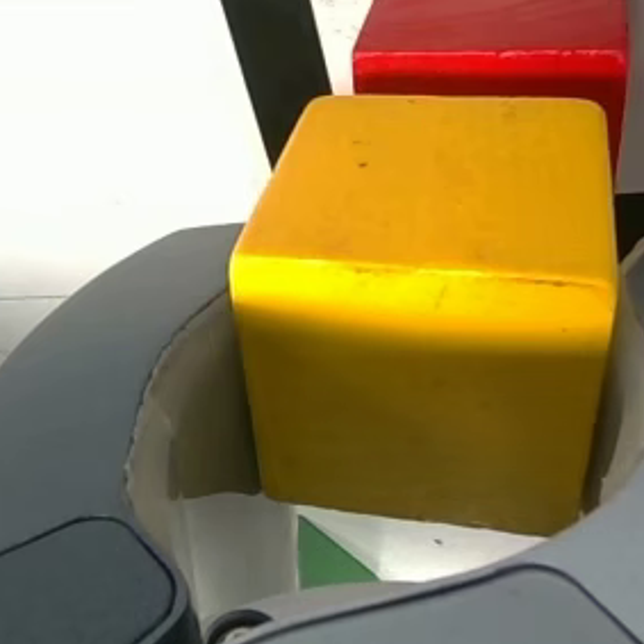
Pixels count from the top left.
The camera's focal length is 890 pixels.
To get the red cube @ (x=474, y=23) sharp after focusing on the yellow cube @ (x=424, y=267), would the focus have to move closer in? no
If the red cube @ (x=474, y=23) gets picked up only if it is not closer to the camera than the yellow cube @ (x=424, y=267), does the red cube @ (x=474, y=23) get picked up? yes
